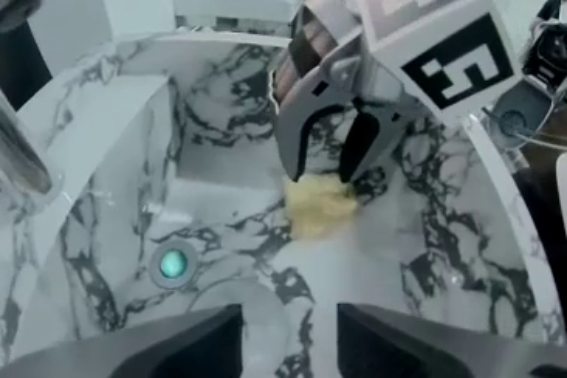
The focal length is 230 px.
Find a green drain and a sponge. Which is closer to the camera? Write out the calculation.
Green drain: at (171, 262), depth ≈ 24.4 cm
Sponge: at (323, 205), depth ≈ 28.7 cm
Comparison: 24.4 < 28.7
Closer: green drain
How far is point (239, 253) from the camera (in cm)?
26.2
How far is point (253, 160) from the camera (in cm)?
33.7
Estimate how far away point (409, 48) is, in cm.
9.2
